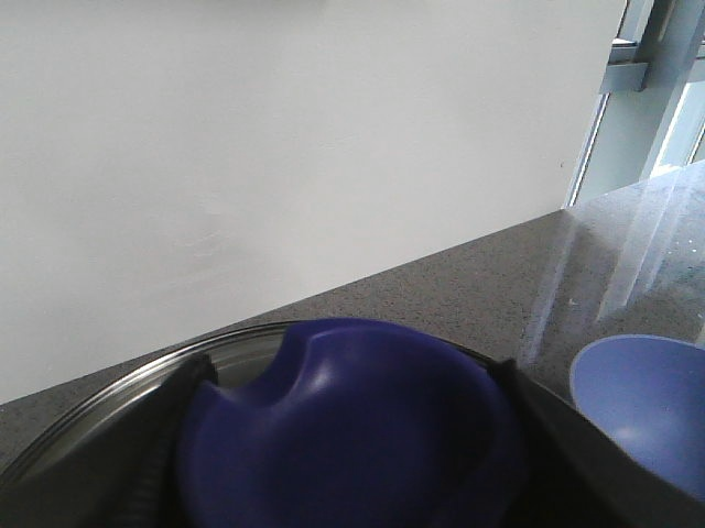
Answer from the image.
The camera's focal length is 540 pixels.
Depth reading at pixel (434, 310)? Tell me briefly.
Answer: 48.3 centimeters.
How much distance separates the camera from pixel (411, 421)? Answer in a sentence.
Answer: It's 10.6 centimeters away.
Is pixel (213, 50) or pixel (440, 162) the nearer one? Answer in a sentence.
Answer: The nearer one is pixel (213, 50).
